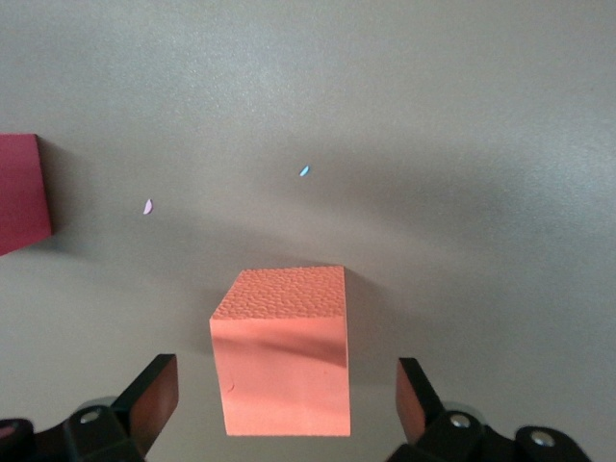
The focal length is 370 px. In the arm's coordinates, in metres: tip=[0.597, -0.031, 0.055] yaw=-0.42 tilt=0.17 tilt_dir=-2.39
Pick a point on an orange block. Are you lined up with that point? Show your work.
Orange block: pixel (280, 361)
Going straight down, the gripper lands at: (287, 375)
Gap right in the picture ≈ -0.003 m
Gap up in the picture ≈ 0.006 m
Picture right, in the arm's axes = (cos(yaw), sin(yaw)) = (cos(-0.42), sin(-0.42)) = (0.913, -0.408)
Picture up, in the arm's axes = (-sin(yaw), cos(yaw)) = (0.408, 0.913)
Move = gap right × picture right + gap up × picture up = -0.003 × (0.913, -0.408) + 0.006 × (0.408, 0.913) = (0.000, 0.007) m
Goal = tip + move = (0.597, -0.031) + (0.000, 0.007) = (0.597, -0.024) m
Length of the move = √(0.000² + 0.007²) = 0.007 m
Lined up (within 0.02 m)? 0.007 < 0.02, so yes
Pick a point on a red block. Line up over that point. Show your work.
Red block: pixel (21, 193)
Going straight down, the gripper lands at: (287, 375)
Gap right in the picture ≈ -0.144 m
Gap up in the picture ≈ 0.077 m
Picture right, in the arm's axes = (cos(yaw), sin(yaw)) = (cos(-0.42), sin(-0.42)) = (0.913, -0.408)
Picture up, in the arm's axes = (-sin(yaw), cos(yaw)) = (0.408, 0.913)
Move = gap right × picture right + gap up × picture up = -0.144 × (0.913, -0.408) + 0.077 × (0.408, 0.913) = (-0.100, 0.129) m
Goal = tip + move = (0.597, -0.031) + (-0.100, 0.129) = (0.497, 0.098) m
Length of the move = √((-0.100)² + 0.129²) = 0.163 m
Lined up before moving (within 0.02 m)? 0.163 ≥ 0.02, so no
